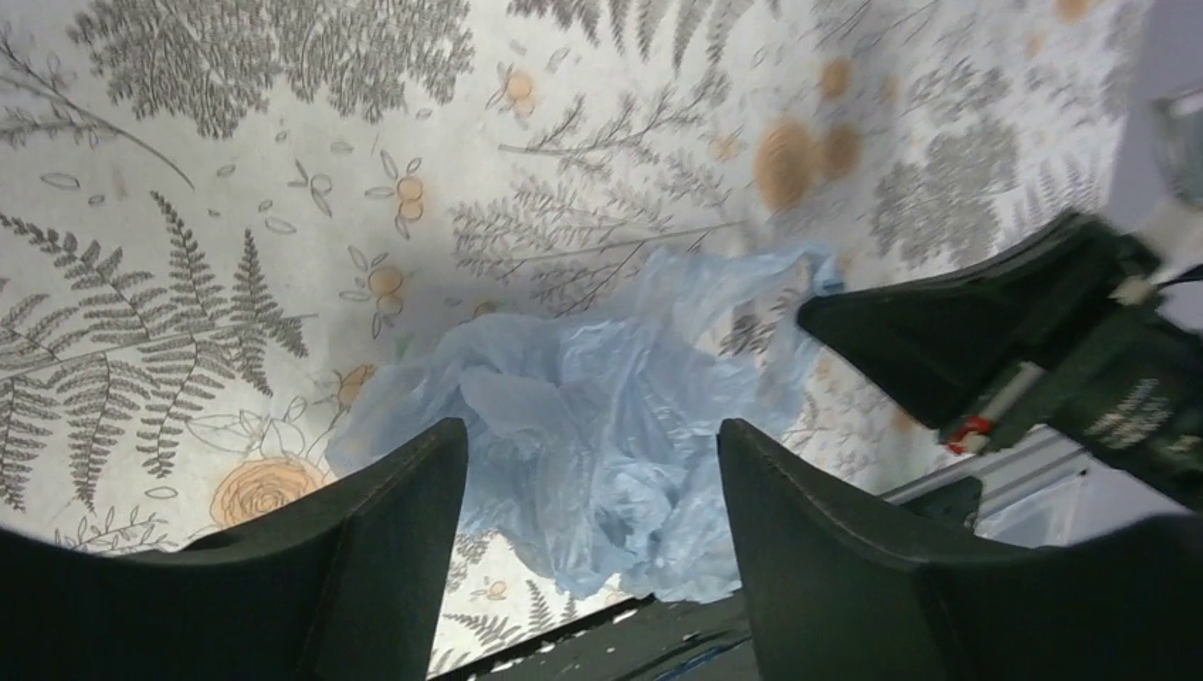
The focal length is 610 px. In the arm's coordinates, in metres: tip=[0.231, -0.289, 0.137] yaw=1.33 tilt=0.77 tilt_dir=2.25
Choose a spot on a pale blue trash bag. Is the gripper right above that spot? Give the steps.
Pale blue trash bag: pixel (590, 397)
Spot straight below the gripper: (487, 349)
Gap right in the image ≈ 0.023 m
Gap up in the image ≈ -0.012 m
Image right, in the arm's axes = (cos(yaw), sin(yaw)) = (cos(1.33), sin(1.33)) = (0.238, 0.971)
Image up, in the arm's axes = (-sin(yaw), cos(yaw)) = (-0.971, 0.238)
Move = gap right × image right + gap up × image up = 0.023 × (0.238, 0.971) + (-0.012) × (-0.971, 0.238) = (0.017, 0.019) m
New position = tip + move = (0.231, -0.289) + (0.017, 0.019) = (0.248, -0.270) m
Length of the move = √(0.017² + 0.019²) = 0.025 m
Lined up (within 0.02 m)? 0.025 ≥ 0.02, so no
